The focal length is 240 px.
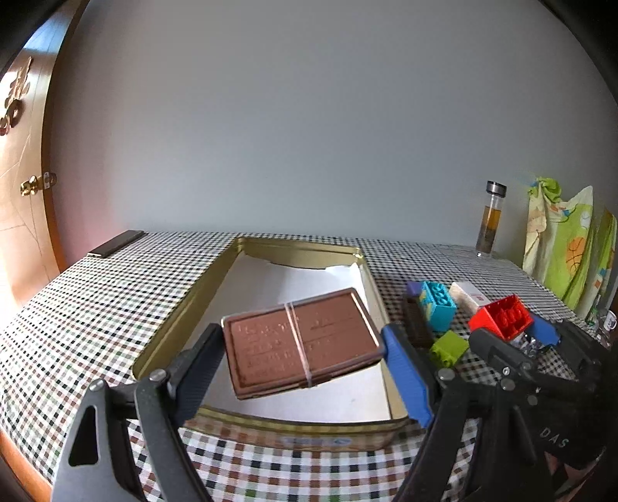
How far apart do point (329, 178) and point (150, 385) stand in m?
0.493

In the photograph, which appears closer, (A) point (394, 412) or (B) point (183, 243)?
(A) point (394, 412)

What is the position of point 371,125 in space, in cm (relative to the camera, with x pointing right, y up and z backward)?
(14.9, 29.8, -43.2)

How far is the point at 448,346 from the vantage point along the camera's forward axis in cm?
18.1

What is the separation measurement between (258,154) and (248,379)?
47.0cm

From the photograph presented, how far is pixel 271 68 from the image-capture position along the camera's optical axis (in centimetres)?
37.3

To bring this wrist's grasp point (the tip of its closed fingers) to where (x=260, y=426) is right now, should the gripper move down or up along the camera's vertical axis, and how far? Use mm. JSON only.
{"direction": "down", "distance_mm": 54}

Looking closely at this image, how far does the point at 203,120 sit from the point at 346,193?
0.363 meters

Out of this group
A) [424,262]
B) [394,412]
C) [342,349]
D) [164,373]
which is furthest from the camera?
[424,262]

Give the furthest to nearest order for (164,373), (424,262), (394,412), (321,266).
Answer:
(424,262)
(321,266)
(394,412)
(164,373)

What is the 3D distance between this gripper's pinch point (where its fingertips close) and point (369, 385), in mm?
97

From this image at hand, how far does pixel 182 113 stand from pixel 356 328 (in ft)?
1.836

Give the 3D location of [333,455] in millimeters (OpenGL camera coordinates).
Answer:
(21, -131, -120)

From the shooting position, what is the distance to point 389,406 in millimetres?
151

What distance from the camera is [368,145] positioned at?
452 millimetres

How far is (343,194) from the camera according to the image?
19.65 inches

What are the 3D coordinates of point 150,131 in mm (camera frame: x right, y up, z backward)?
(-365, 314, -412)

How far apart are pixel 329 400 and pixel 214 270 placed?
0.634ft

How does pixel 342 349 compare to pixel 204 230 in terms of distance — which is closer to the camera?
pixel 342 349

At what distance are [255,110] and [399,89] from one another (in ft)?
1.053

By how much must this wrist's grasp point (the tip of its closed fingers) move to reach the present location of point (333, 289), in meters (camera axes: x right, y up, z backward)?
(0.041, -0.001, -0.180)

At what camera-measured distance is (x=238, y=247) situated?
0.346 m

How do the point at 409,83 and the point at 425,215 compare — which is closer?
the point at 409,83

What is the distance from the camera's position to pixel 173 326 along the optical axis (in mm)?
174

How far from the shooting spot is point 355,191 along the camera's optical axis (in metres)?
0.496

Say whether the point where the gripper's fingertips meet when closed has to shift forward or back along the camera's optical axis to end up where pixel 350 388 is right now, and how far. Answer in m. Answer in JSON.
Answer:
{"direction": "forward", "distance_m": 0.039}

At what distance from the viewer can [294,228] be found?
1.739ft
